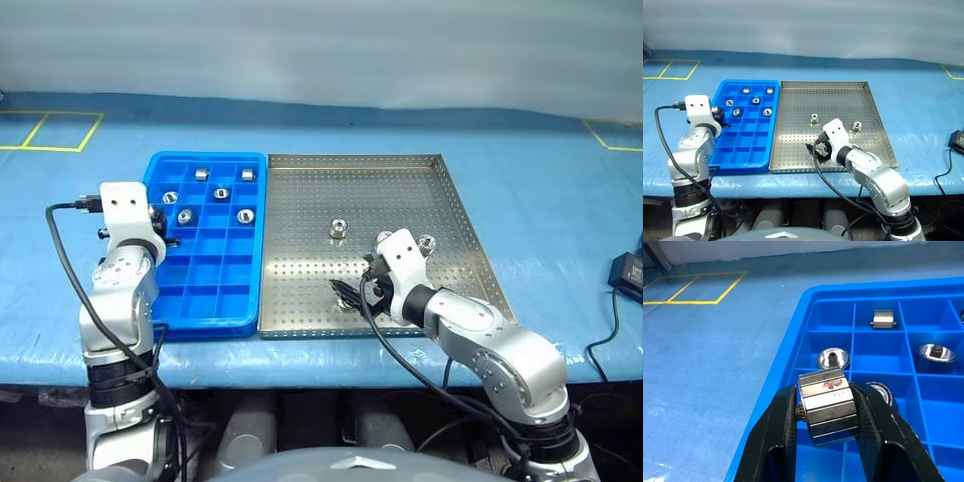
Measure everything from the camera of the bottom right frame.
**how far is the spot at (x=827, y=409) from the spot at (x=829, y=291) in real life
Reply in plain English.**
Around 18.0 centimeters, point to point.

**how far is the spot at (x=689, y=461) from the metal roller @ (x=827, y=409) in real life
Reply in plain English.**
Around 17.0 centimeters, point to point.

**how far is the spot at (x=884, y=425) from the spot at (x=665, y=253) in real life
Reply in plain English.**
Around 78.6 centimeters, point to point.

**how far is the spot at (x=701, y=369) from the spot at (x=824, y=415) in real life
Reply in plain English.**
Around 23.8 centimeters, point to point.

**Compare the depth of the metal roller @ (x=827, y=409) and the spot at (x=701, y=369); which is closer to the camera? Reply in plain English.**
The closer one is the metal roller @ (x=827, y=409).

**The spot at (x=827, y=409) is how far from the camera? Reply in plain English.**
Looks like 8.3 centimeters.

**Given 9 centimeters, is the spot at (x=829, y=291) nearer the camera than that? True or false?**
false

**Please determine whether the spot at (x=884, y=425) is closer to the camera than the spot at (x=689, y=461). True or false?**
true

